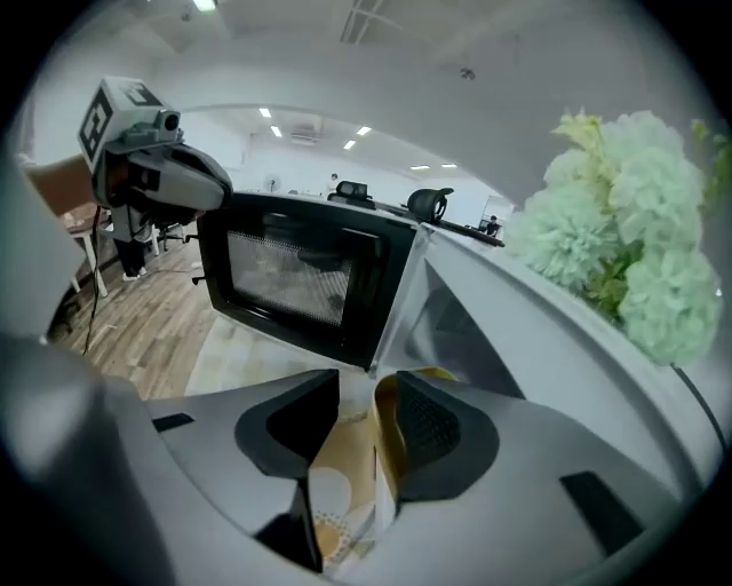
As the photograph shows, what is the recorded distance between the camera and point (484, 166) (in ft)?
9.088

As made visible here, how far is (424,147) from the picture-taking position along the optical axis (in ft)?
8.264

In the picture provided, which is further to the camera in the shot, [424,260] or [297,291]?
[297,291]

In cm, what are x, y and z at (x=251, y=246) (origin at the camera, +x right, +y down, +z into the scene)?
(-17.7, -6.4, 23.2)

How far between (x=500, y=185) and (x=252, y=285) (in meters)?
5.050

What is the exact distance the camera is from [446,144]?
2.449 m

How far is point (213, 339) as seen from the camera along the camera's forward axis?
0.866 feet

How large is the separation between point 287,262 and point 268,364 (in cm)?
17.8

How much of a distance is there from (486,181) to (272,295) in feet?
15.386

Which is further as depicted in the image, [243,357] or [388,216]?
[243,357]

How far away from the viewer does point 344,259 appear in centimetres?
21.6

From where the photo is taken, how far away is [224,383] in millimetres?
205

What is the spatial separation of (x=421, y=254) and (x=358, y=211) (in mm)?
84

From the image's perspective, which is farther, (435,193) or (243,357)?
(435,193)

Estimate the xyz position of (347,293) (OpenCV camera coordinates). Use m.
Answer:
(-0.028, 0.007, 0.240)

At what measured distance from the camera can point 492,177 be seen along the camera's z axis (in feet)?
9.830

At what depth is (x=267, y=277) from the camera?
0.840 feet

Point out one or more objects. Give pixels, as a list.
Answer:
- shallow yellow container (387, 426)
